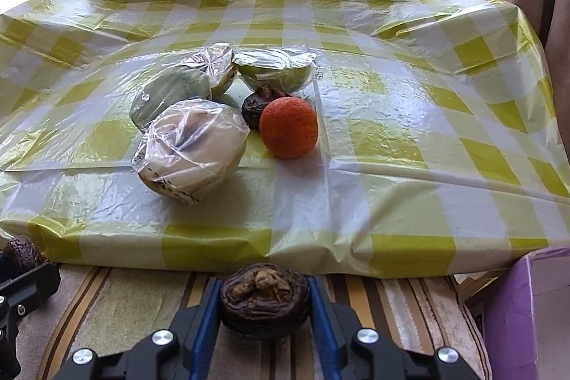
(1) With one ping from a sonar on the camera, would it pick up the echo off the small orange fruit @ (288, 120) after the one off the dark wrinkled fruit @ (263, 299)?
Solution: Yes
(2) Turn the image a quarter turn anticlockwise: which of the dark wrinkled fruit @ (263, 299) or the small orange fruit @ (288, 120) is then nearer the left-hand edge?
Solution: The small orange fruit
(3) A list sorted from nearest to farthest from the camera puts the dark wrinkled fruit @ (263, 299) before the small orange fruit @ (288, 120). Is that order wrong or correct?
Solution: Correct
